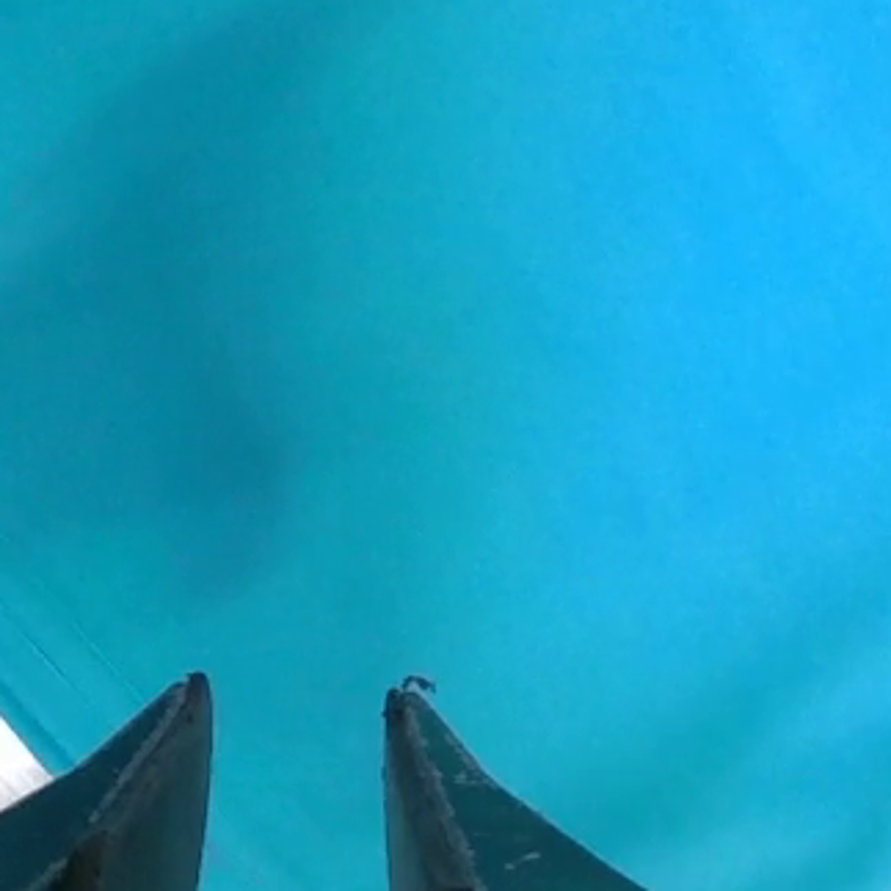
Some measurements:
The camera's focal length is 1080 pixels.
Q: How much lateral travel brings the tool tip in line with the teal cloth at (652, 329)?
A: Right 2.5 inches
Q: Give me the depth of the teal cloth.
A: 7.9 inches
